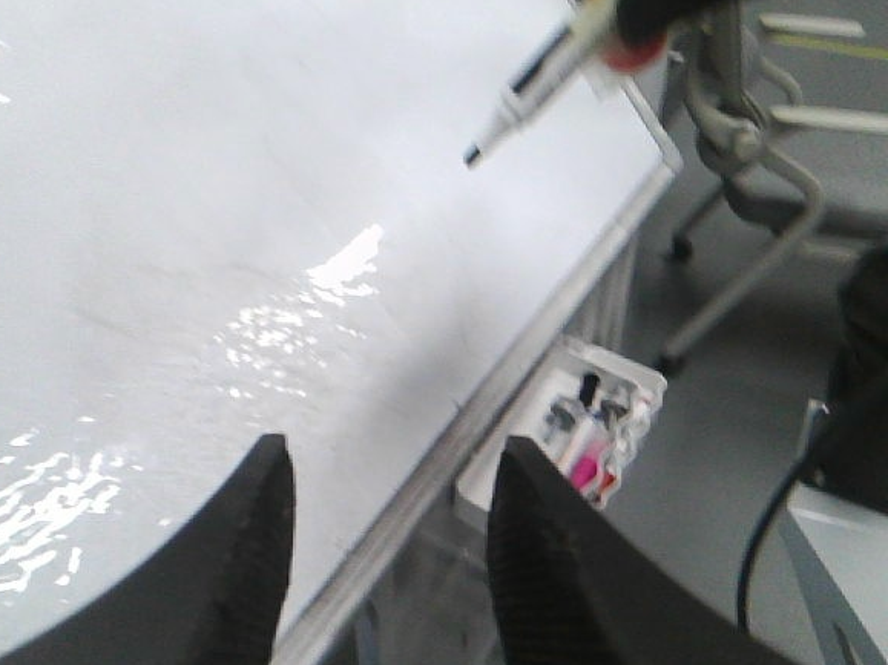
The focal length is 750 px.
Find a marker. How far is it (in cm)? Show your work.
Location: (578, 39)
Endpoints: (552, 37), (583, 62)
Size in pixels = sqrt((583 - 552)**2 + (62 - 37)**2) = 40 px
Real size ~ 1.5 cm
Depth = focal length * real size / size in pixels = 750 * 1.5 / 40 = 28.1 cm
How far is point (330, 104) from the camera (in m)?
0.441
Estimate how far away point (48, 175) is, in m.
0.321
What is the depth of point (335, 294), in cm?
40.1
